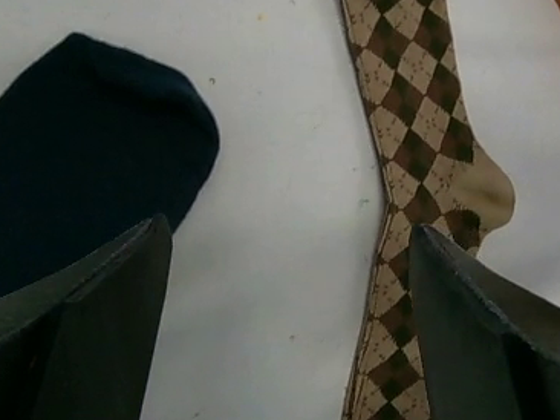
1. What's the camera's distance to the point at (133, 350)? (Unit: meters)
Around 0.125 meters
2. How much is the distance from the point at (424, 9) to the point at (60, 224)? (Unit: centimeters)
Around 22.8 centimeters
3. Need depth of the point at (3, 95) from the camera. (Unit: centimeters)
Around 21.7 centimeters
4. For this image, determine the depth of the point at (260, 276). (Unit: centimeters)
Around 28.2 centimeters
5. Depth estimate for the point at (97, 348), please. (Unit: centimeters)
Around 10.5 centimeters
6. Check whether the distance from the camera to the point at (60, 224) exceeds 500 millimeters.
No
